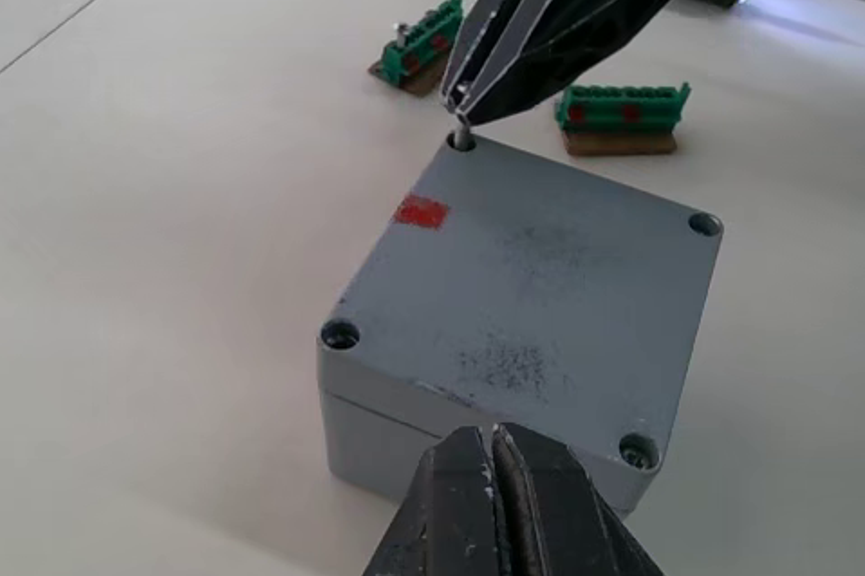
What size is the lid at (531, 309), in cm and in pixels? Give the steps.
Physical span ~ 6.5 cm
Edge pixels: (369, 257), (688, 361)
Span in pixels = sqrt((688 - 369)**2 + (361 - 257)**2) = 336 px
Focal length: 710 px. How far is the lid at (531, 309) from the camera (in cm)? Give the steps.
Depth = focal length * physical span / span in pixels = 710 * 6.5 / 336 = 13.7 cm
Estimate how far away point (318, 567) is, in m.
0.152
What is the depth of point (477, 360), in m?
0.129
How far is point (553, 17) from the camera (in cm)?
17.1
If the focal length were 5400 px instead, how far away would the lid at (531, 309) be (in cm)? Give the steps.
Depth = focal length * physical span / span in pixels = 5400 * 6.5 / 336 = 104.5 cm
